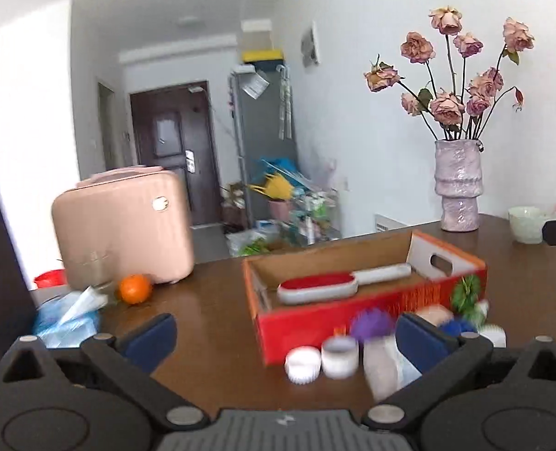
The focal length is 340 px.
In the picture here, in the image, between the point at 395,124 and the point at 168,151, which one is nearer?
the point at 395,124

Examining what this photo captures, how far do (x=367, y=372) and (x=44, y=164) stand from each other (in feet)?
9.695

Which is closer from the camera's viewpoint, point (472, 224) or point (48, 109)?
point (472, 224)

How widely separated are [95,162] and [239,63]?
8.444ft

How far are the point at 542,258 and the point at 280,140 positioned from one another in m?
2.868

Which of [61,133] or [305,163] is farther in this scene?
[305,163]

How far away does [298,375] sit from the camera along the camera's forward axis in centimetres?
35.1

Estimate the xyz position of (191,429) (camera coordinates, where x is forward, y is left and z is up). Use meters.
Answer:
(0.056, 0.017, -0.039)

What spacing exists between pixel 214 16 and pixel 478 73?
348.3 centimetres

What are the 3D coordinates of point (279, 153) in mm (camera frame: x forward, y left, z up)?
(3246, -16, 688)

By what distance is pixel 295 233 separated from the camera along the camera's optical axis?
8.616 ft

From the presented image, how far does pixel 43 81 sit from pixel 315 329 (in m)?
3.041

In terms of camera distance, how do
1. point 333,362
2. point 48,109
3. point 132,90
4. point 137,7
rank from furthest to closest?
1. point 132,90
2. point 137,7
3. point 48,109
4. point 333,362

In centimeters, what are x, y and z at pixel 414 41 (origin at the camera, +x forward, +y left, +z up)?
(60.4, -28.1, 38.8)

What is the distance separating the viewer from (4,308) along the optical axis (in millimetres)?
353

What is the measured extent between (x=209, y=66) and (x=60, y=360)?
5.050 metres

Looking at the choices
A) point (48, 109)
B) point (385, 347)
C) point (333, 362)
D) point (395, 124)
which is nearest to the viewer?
point (385, 347)

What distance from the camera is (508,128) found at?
78.0 centimetres

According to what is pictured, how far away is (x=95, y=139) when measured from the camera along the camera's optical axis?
300.7 centimetres

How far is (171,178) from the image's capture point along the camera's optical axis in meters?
0.651

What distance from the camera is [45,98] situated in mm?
2249

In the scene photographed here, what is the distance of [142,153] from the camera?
14.957 feet

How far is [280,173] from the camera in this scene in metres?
2.909
